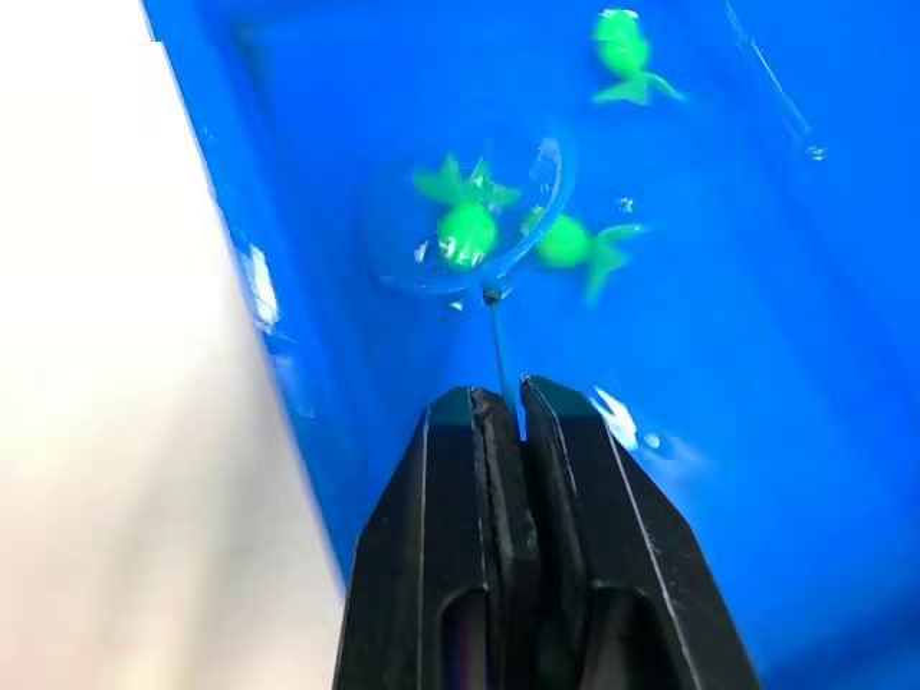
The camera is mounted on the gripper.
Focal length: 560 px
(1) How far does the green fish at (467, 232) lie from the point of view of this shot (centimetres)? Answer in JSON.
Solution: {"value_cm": 17.0}
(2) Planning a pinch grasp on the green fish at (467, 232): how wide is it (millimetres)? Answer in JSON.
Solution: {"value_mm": 20}
